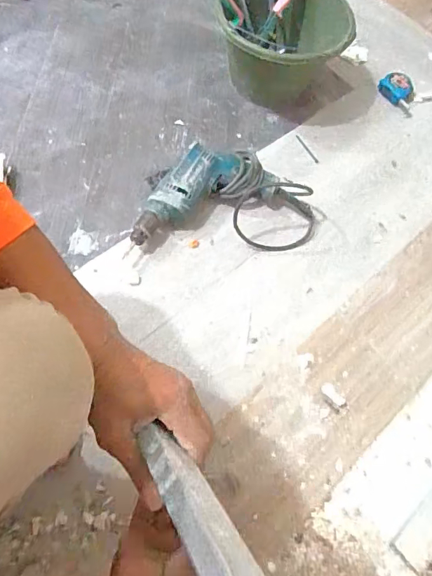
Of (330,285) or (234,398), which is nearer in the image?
(234,398)

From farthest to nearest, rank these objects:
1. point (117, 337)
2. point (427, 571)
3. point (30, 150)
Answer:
point (30, 150) > point (427, 571) > point (117, 337)

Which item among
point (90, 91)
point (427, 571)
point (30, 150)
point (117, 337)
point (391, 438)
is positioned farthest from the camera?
point (90, 91)

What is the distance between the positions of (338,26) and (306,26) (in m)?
0.067

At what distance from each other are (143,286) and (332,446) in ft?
1.121

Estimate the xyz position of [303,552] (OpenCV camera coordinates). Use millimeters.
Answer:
(104, 307, 620)

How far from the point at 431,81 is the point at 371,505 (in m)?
0.819

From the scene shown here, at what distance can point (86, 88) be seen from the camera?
863 millimetres

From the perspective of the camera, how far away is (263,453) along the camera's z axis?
650 millimetres

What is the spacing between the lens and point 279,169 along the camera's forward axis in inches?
32.50

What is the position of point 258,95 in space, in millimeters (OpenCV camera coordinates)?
(87, -394, 892)

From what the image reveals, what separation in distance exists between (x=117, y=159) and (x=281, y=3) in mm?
428

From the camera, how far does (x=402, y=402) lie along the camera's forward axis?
27.34 inches

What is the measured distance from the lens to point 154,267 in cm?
73.8

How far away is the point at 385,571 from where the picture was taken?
61.9cm

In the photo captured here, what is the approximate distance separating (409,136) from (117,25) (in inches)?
26.16

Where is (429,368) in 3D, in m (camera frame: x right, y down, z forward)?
(0.310, 0.110, 0.715)

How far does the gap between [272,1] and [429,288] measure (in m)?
0.589

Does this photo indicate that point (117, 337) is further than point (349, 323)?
No

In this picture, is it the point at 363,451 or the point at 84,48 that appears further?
the point at 84,48

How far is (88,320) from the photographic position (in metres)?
0.431

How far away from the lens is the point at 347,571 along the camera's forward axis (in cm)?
61.6

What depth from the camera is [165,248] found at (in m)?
0.750
